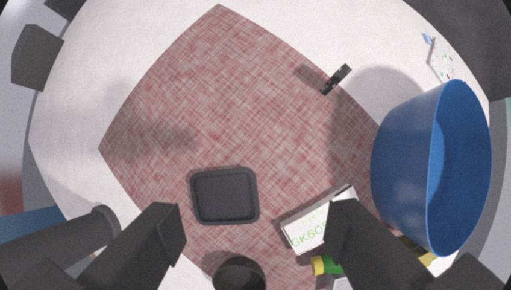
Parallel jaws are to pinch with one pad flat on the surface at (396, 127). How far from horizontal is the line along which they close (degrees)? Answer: 3°.
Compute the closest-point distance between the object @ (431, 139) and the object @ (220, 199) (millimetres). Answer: 177 mm.
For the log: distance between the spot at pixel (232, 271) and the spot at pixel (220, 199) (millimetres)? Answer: 130 mm.
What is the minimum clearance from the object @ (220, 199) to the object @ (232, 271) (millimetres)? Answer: 58 mm.
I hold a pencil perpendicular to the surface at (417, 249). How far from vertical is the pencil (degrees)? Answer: 90°.
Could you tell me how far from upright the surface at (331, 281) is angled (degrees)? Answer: 2°.
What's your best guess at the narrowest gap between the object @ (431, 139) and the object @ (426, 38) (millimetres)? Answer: 195 mm.
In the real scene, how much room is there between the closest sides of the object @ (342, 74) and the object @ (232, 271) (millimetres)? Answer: 268 mm.
